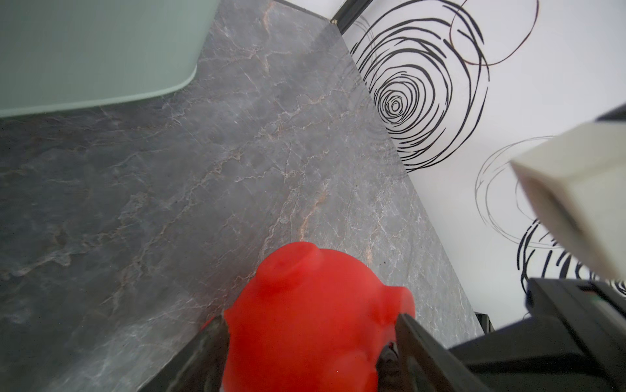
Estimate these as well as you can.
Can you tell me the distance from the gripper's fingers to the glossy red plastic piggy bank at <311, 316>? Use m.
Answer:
0.003 m
